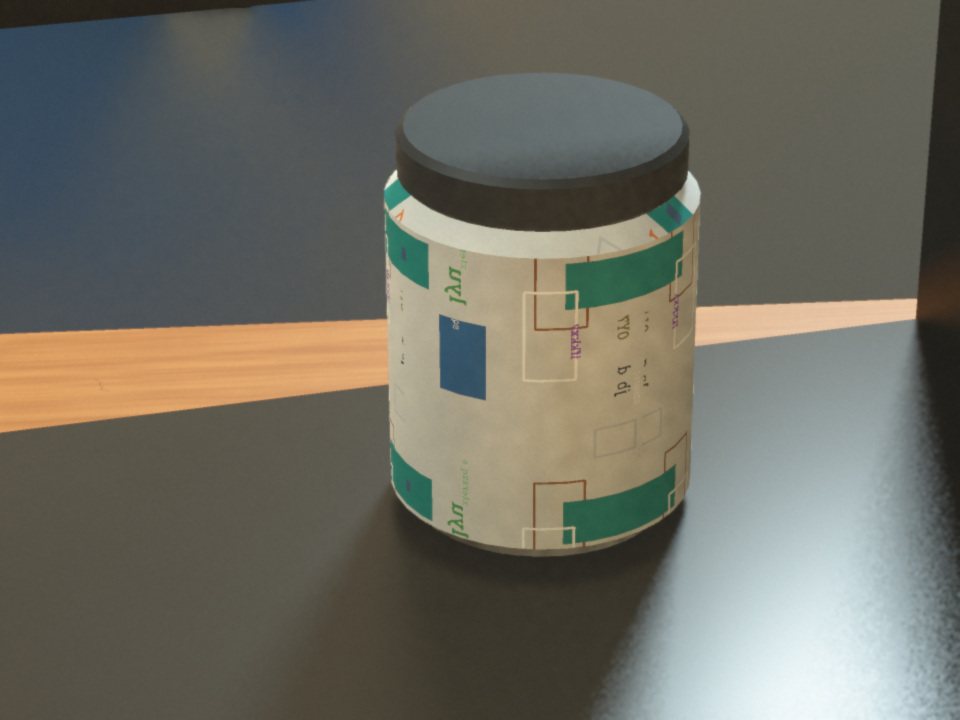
Depth to the point at (x=905, y=564), please. Use centimeters. 73.4
What is the distance between the camera and the jar located at (x=541, y=311), in centimeters? 69.7
what is distance of the point at (x=449, y=97) to the camera
Use centimeters. 73.7
